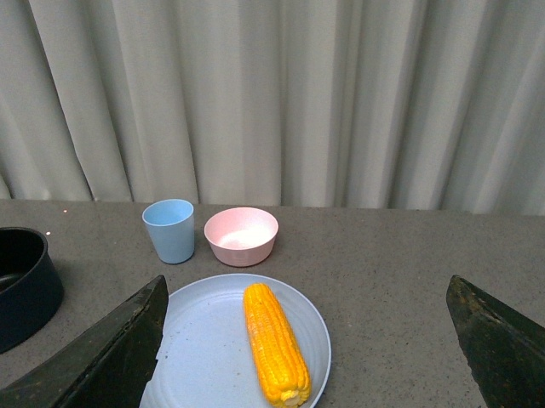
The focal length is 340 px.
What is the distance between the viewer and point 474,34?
0.52 metres

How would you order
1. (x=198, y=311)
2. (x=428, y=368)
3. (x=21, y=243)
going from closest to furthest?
(x=428, y=368) → (x=198, y=311) → (x=21, y=243)

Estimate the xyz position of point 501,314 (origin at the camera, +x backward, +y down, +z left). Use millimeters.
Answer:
(-80, 25, -54)

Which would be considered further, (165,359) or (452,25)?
(452,25)

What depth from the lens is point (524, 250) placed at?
56.4 cm

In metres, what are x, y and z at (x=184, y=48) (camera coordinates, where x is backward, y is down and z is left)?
(-0.569, -0.271, 0.149)

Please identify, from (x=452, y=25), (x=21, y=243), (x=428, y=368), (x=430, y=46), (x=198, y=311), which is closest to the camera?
(x=428, y=368)

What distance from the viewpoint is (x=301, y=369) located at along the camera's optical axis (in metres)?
0.33

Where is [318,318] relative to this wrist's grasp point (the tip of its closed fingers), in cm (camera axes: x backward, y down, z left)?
(-30.8, 11.1, -4.7)

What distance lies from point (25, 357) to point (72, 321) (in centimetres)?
6.1

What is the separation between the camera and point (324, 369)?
13.79 inches

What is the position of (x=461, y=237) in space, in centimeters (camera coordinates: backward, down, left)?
(-59.7, 5.2, -33.3)

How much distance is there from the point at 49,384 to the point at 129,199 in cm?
71.5

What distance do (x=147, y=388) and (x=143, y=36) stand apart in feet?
1.63

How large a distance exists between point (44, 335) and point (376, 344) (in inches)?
16.46

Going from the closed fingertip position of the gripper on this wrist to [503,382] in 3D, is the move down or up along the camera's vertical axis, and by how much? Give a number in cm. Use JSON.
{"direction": "down", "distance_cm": 1.8}

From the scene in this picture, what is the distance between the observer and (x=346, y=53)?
567 mm

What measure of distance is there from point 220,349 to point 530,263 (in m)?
0.50

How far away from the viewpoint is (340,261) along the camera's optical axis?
543 millimetres

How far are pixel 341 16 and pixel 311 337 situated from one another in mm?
475

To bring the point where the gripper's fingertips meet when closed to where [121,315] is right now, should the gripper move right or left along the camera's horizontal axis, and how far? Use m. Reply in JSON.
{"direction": "left", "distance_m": 0.043}

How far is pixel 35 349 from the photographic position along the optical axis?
1.349 ft

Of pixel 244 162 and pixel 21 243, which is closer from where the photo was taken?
pixel 21 243

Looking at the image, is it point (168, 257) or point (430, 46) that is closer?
point (168, 257)

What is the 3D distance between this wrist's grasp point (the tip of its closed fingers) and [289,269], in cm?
43.6

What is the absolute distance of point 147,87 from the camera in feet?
1.87

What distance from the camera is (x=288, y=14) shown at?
54.4 cm
